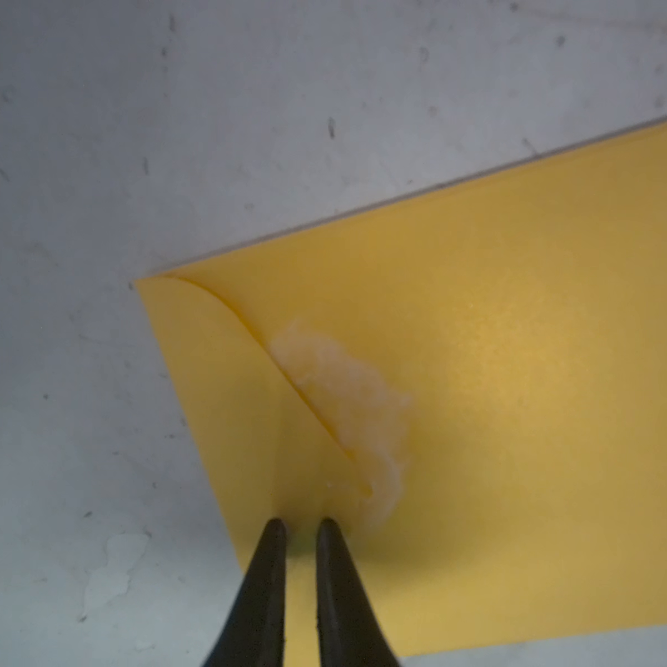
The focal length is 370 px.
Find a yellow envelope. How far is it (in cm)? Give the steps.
Pixel: (431, 362)
Edges: (412, 197), (542, 637)
Size in pixels = sqrt((542 - 412)^2 + (637 - 197)^2) = 459 px
Real size ≈ 11.1 cm
Distance = focal length * real size / size in pixels = 370 * 11.1 / 459 = 8.9 cm
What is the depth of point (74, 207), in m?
0.081
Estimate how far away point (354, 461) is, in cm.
9.0
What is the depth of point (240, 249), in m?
0.080
